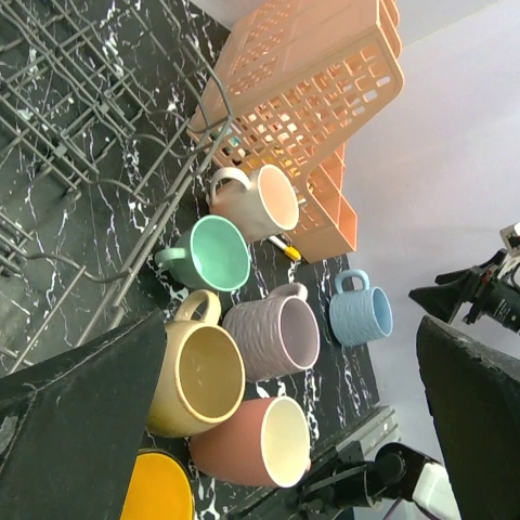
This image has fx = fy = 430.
In the wrist camera image, does the lilac mug seen at 273,329 need to be moved right or left to be at the dish rack seen at 80,129?
Left.

The grey-green mug seen at 208,259 is where the dish rack seen at 80,129 has to end up. Which way does it move, left or right?
Right.

Which direction on screen, down or up, brings the grey-green mug seen at 208,259 to the dish rack seen at 80,129?
Up.

Would moving the gripper ahead by 13 cm leave its fingertips short of the grey-green mug seen at 208,259? Return a boolean.
True

